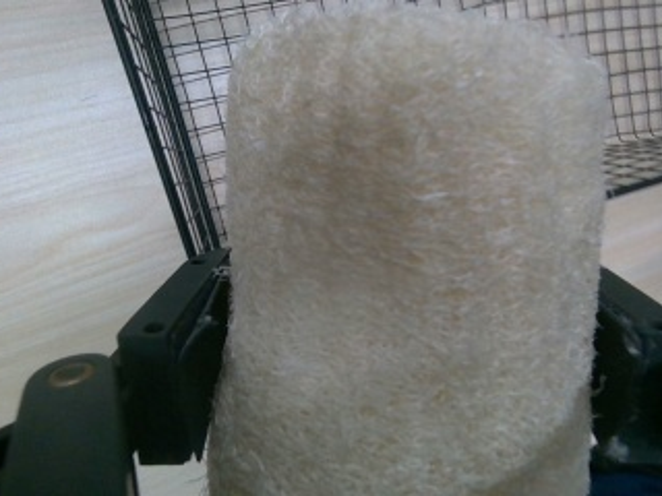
Can you tell how far the point at (332, 265) is from the camera?
=> 2.5 in.
How much distance separates the camera from the point at (356, 439)?
=> 2.5 in.
The point at (154, 370) is how far from the camera?
=> 2.6 in.
